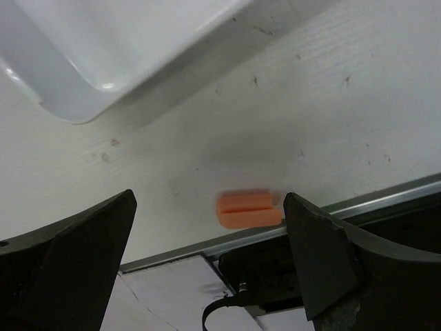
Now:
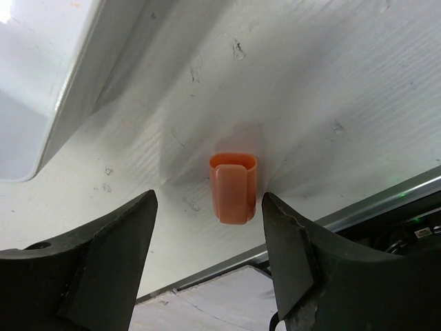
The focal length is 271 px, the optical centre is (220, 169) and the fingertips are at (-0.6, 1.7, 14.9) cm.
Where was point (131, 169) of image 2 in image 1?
[136, 146]
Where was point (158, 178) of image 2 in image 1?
[156, 159]
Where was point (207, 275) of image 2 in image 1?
[159, 261]
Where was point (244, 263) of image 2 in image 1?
[197, 253]
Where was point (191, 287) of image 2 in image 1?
[138, 270]
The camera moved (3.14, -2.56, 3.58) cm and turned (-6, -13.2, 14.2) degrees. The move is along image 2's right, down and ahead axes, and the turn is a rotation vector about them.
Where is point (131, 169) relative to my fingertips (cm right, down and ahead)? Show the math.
Match in image 1: (136, 146)
Lens distortion: small
Corrected for the turn = (136, 146) rotated by (6, 13.2, -14.2) degrees = (194, 132)
Disparity in x = 194 − 131 = 63 px
Pixels from centre = 194 − 220 = -26 px
Depth = (focal length × move right − pixels from centre × move ahead) ÷ disparity = (271 × 3.14 − (-26) × 3.58) ÷ 63 = (850.94 − (-93.08)) ÷ 63 = 944.02 ÷ 63 = 15.0 cm
Right of the camera = (x − centre x) × depth ÷ focal length = (131 − 220) × 15.0 ÷ 271 = -4.9 cm
Down from the camera = (y − centre y) × depth ÷ focal length = (169 − 169) × 15.0 ÷ 271 = 0.0 cm
Offset = (right, down, depth) − fingertips = (-4.9, 0.0, 15.0) − (-0.6, 1.7, 14.9) = (-4.3, -1.7, 0.1) cm
Between the fingers? maybe
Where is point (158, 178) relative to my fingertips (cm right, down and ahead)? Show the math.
Match in image 1: (156, 159)
Lens distortion: small
Corrected for the turn = (156, 159) rotated by (6, 13.2, -14.2) degrees = (215, 139)
Disparity in x = 215 − 158 = 57 px
Pixels from centre = 215 − 220 = -5 px
Depth = (focal length × move right − pixels from centre × move ahead) ÷ disparity = (271 × 3.14 − (-5) × 3.58) ÷ 57 = (850.94 − (-17.9)) ÷ 57 = 868.84 ÷ 57 = 15.2 cm
Right of the camera = (x − centre x) × depth ÷ focal length = (158 − 220) × 15.2 ÷ 271 = -3.5 cm
Down from the camera = (y − centre y) × depth ÷ focal length = (178 − 169) × 15.2 ÷ 271 = 0.5 cm
Offset = (right, down, depth) − fingertips = (-3.5, 0.5, 15.2) − (-0.6, 1.7, 14.9) = (-2.9, -1.2, 0.3) cm
Between the fingers? maybe
